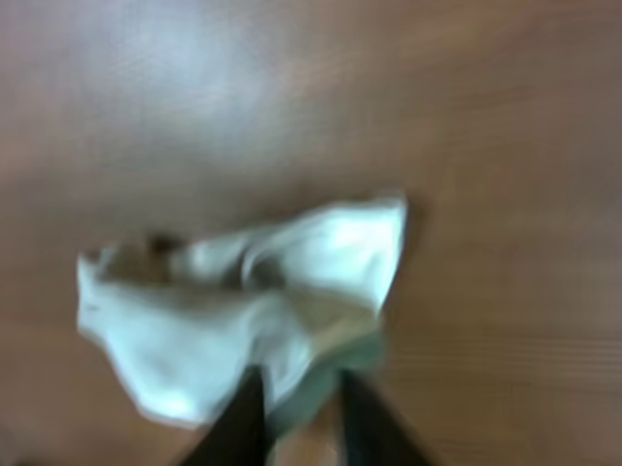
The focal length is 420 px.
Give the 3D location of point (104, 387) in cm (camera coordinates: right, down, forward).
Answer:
(-18.3, 13.7, 37.0)

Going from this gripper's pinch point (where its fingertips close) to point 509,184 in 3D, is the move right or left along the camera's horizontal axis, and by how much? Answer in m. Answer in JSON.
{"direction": "right", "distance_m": 0.080}

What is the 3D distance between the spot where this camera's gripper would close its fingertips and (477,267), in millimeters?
121

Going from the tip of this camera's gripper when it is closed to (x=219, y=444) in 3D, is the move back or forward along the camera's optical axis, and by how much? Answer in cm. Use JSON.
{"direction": "back", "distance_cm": 3.5}

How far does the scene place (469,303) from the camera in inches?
7.79

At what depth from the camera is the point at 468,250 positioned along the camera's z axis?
0.19m

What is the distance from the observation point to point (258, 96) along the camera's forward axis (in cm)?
19.5

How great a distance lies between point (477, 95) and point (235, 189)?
125 mm

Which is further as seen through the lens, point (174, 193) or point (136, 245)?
point (136, 245)

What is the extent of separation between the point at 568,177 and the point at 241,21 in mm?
150

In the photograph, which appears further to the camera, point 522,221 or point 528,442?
point 528,442

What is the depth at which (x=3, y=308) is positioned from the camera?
15.00 inches

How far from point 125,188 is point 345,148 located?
144 mm

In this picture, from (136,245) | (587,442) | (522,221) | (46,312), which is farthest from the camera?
(46,312)

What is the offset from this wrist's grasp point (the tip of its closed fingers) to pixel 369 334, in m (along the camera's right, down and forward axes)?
(0.031, 0.019, 0.126)

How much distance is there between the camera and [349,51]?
17.1cm

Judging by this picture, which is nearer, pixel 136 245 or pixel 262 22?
pixel 262 22

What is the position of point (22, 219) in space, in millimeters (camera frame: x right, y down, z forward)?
(-214, -10, 310)

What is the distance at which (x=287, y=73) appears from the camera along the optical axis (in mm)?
185

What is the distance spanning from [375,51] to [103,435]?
1.427 ft

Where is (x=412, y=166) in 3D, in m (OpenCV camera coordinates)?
(0.044, -0.029, 0.181)

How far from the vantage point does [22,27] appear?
23.3 centimetres

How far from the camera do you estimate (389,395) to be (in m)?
0.24

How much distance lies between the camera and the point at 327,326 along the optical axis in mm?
210

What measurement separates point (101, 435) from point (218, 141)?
1.171 ft

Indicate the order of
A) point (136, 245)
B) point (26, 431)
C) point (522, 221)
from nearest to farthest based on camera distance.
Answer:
point (522, 221) < point (136, 245) < point (26, 431)
